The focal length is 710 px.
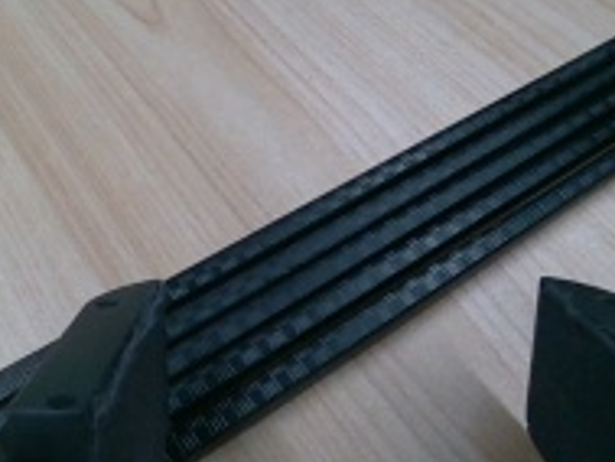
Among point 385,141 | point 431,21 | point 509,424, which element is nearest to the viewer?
point 509,424

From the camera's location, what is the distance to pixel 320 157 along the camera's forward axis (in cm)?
14.0

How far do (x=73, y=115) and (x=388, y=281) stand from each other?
0.076 m

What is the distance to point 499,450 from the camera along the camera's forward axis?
10.7 cm

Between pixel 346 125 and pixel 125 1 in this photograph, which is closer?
pixel 346 125

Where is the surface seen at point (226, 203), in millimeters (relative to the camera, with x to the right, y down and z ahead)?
(-15, -5, 135)

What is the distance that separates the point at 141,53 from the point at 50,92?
0.022 m

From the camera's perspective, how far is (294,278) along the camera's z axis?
0.401ft

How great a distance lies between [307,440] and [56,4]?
4.77 inches

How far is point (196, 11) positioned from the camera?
0.547 ft

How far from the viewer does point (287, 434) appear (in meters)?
0.109

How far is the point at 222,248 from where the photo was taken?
12.4 cm

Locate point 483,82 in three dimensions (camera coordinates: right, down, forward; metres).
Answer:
(0.037, -0.031, 0.151)

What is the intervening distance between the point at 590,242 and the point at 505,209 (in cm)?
1.6

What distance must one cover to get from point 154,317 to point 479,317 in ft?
0.193

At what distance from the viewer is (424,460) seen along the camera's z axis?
0.106 meters

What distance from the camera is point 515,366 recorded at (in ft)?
0.376

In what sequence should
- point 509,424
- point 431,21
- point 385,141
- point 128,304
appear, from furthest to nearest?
point 431,21 → point 385,141 → point 509,424 → point 128,304

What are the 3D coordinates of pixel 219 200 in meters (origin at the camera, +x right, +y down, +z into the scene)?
(-0.017, -0.006, 0.135)

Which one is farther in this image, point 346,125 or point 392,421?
point 346,125

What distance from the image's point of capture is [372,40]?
0.160m
